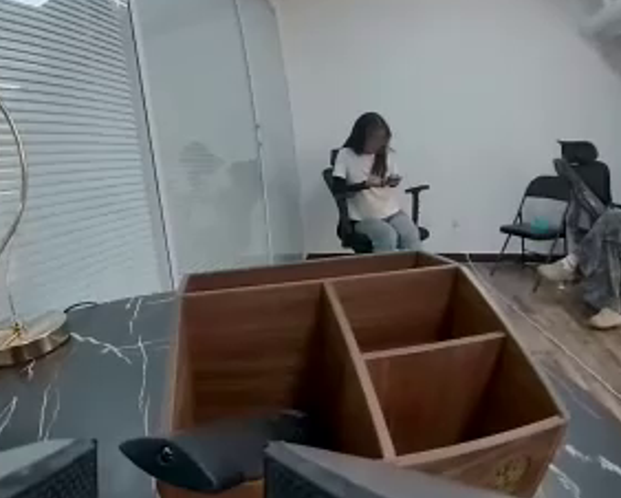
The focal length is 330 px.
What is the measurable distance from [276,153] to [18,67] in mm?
1917

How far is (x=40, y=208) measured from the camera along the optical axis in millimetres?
515

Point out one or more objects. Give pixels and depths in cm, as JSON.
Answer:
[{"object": "box", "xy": [443, 307], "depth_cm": 23.8}]

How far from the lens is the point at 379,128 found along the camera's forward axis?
212.8cm

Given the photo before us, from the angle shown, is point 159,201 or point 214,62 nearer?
point 159,201

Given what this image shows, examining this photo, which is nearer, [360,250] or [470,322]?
[470,322]

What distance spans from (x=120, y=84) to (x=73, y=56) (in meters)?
0.172

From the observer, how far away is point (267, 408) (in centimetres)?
22.2

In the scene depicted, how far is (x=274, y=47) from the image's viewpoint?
2.578 m

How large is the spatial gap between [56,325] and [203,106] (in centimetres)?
111.7

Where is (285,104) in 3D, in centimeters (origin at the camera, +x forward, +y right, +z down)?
(271.8, -15.7, -118.5)

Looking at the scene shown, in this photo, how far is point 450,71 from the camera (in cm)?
290.0

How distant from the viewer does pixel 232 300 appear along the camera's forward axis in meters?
0.199

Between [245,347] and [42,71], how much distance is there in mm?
755

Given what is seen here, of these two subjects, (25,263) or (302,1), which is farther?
(302,1)

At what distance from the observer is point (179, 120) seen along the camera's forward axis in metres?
1.046

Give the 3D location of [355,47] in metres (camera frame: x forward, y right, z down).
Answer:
(2.890, 0.490, -1.755)

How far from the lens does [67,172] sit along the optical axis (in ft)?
1.937
